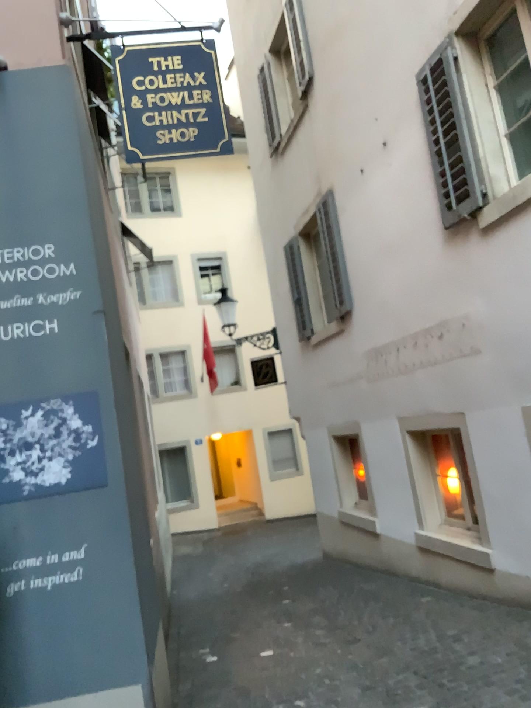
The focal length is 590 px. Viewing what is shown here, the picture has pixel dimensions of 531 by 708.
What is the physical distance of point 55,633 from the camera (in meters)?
2.95

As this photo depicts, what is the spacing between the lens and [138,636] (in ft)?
9.81

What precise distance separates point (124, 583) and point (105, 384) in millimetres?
1028

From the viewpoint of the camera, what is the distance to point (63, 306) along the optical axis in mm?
3252

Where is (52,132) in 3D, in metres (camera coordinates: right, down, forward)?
(-1.22, -1.23, 3.41)

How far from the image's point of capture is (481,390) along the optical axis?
189 inches

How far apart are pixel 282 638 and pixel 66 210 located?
3.75 metres

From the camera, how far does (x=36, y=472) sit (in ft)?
10.1

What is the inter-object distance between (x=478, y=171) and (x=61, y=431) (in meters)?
3.52

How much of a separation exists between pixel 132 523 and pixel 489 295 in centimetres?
307

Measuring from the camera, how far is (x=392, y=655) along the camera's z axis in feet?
13.6

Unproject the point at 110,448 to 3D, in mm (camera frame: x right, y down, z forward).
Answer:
(-811, 537, 3139)

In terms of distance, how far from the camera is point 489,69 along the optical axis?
14.7ft

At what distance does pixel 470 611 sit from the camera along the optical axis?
16.0 feet

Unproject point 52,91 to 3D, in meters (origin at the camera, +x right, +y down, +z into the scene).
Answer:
(-1.23, -1.48, 3.45)

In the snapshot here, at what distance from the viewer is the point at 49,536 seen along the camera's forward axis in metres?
3.04

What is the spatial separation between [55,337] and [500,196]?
3.25 meters
